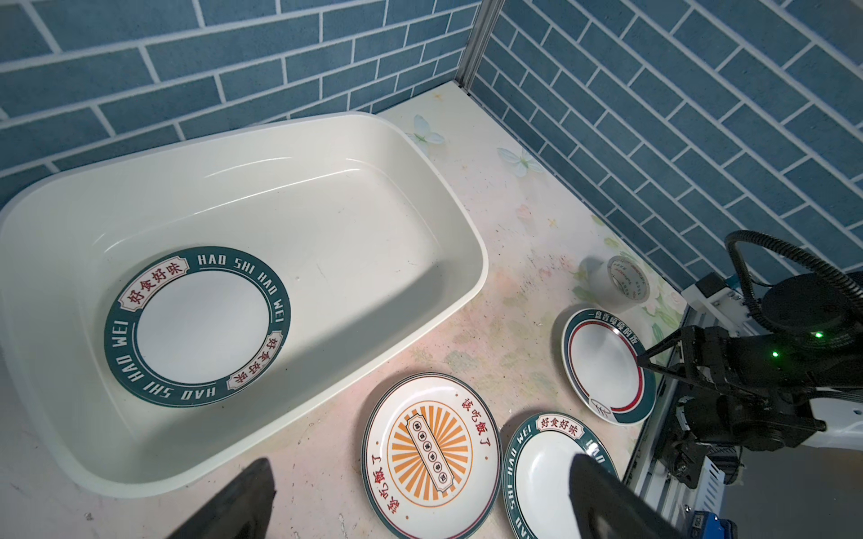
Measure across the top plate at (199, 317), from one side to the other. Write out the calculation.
True size ~ 18.1 cm
Edges: (162, 258), (231, 395)
Size in the image = sqrt((231 - 162)**2 + (395 - 258)**2) = 153 px
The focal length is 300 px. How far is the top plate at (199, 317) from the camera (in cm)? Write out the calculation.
Depth = focal length * true size / size in the image = 300 * 18.1 / 153 = 35.5 cm
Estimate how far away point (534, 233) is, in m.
0.593
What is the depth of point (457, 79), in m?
0.757
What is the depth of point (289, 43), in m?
0.405
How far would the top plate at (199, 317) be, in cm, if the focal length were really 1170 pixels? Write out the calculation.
Depth = focal length * true size / size in the image = 1170 * 18.1 / 153 = 138.4 cm
